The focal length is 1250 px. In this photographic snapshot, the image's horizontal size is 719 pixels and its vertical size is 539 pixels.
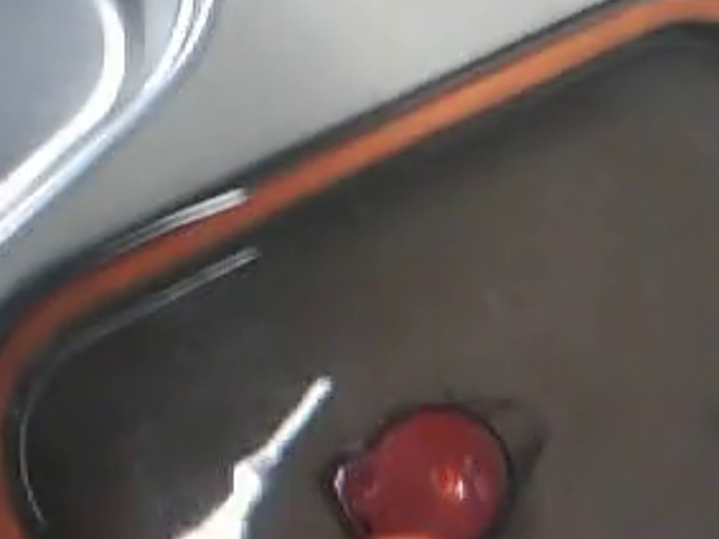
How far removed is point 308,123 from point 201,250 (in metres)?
0.040

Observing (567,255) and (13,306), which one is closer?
(13,306)

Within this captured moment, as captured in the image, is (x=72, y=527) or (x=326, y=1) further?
(x=326, y=1)

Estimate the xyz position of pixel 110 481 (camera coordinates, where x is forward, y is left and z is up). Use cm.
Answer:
(27.1, 5.5, -4.6)

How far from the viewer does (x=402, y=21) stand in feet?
0.991

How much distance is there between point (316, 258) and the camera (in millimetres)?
289

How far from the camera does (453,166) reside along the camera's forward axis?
29.9cm

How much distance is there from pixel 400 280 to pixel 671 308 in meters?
0.068

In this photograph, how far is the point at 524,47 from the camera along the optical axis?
30.7 cm

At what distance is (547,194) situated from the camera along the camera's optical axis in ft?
1.000

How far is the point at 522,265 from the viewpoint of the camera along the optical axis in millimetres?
301

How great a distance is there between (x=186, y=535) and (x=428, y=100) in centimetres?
11.5

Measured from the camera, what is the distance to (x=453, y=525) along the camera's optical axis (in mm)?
279

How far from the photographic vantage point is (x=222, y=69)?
289 mm

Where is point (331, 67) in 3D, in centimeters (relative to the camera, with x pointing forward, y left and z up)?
(29.6, 0.7, 4.8)

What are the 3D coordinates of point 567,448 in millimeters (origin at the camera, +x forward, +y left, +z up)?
(297, -49, -42)

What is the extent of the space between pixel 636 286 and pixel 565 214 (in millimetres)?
25

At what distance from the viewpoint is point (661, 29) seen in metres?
0.317

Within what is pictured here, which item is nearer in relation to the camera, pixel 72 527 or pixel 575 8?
pixel 72 527

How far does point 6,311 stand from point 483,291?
11.0 centimetres

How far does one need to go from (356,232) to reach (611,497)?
8.7cm
